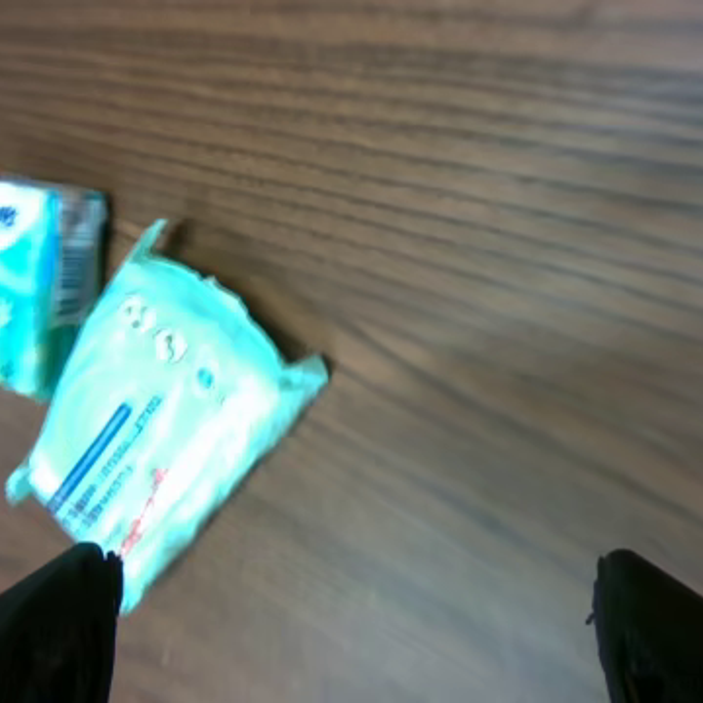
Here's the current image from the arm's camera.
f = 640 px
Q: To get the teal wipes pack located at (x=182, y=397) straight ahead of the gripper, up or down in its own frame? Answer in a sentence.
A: In gripper coordinates, the vertical direction toward the teal wipes pack located at (x=182, y=397) is down.
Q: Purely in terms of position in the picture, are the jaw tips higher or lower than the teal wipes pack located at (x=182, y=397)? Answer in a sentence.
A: In the picture, the jaw tips appear lower than the teal wipes pack located at (x=182, y=397).
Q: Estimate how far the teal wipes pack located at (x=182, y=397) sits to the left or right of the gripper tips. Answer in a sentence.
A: Laterally, the teal wipes pack located at (x=182, y=397) lies away from the gripper tips by 6.0cm to the left.
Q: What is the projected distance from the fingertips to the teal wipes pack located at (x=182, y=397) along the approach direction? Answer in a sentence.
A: To be level with the teal wipes pack located at (x=182, y=397), the gripper must still advance 10.6cm.
